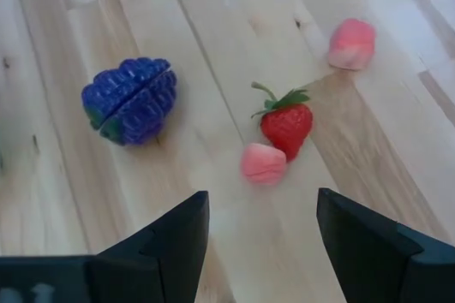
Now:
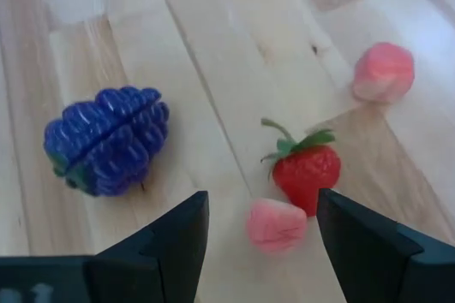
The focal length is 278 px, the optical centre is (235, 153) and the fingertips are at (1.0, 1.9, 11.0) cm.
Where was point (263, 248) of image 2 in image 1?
[253, 180]
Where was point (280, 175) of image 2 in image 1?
[266, 127]
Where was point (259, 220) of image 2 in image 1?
[249, 160]
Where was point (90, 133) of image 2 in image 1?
[119, 94]
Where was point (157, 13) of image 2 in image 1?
out of view
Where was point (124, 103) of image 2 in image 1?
[142, 71]
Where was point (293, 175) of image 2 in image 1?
[275, 126]
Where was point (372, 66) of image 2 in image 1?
[341, 39]
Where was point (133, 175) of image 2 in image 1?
[151, 128]
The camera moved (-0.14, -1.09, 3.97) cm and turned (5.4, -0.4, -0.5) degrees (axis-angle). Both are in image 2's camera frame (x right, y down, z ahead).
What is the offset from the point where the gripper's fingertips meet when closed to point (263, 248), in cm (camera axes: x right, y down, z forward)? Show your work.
Match in image 1: (253, 180)
Lens distortion: small
With the camera's turn undone = (253, 180) rotated by (-5.4, 0.4, 0.5) degrees = (255, 207)
Parallax in y = 207 - 248 = -41 px
Pixels from centre = 207 - 153 = 54 px
Depth = (focal length * move down - pixels from centre * move ahead) / parallax = (278 * (-1.09) - 54 * 3.97) / (-41) = (-303.02 - 214.38) / (-41) = -517.4 / (-41) = 12.6 cm
Right of the camera = (x - centre x) * depth / focal length = (263 - 235) * 12.6 / 278 = 1.3 cm
Down from the camera = (y - centre y) * depth / focal length = (248 - 153) * 12.6 / 278 = 4.3 cm
Offset = (right, down, depth) - fingertips = (1.3, 4.3, 12.6) - (1.0, 1.9, 11.0) = (0.3, 2.4, 1.6) cm
Between the fingers? no
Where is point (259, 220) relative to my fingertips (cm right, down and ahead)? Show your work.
Match in image 1: (249, 160)
Lens distortion: small
With the camera's turn undone = (249, 160) rotated by (-5.4, 0.4, 0.5) degrees = (251, 186)
Parallax in y = 186 - 220 = -34 px
Pixels from centre = 186 - 153 = 33 px
Depth = (focal length * move down - pixels from centre * move ahead) / parallax = (278 * (-1.09) - 33 * 3.97) / (-34) = (-303.02 - 131.01) / (-34) = -434.03 / (-34) = 12.8 cm
Right of the camera = (x - centre x) * depth / focal length = (259 - 235) * 12.8 / 278 = 1.1 cm
Down from the camera = (y - centre y) * depth / focal length = (220 - 153) * 12.8 / 278 = 3.1 cm
Offset = (right, down, depth) - fingertips = (1.1, 3.1, 12.8) - (1.0, 1.9, 11.0) = (0.1, 1.2, 1.8) cm
Between the fingers? maybe
